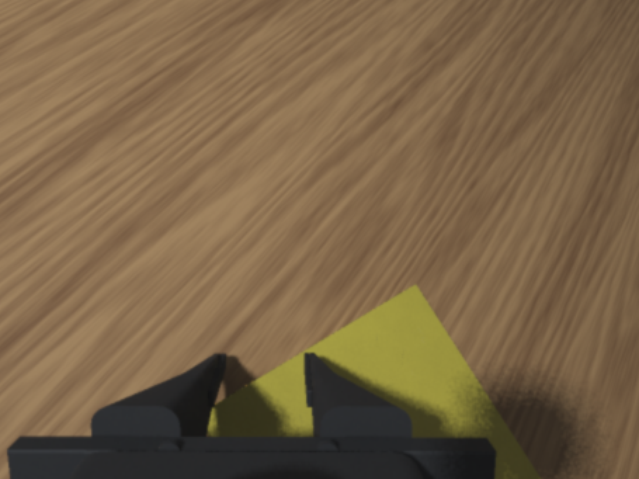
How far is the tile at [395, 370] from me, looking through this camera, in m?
Depth: 0.188 meters.
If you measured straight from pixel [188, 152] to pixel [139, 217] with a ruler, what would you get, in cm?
They're about 3.8 centimeters apart.
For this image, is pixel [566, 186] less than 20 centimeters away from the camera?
no
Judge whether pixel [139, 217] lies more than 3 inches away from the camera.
yes
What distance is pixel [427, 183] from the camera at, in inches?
It's about 9.5 inches away.
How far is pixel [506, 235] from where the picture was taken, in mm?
I'd estimate 246 millimeters.
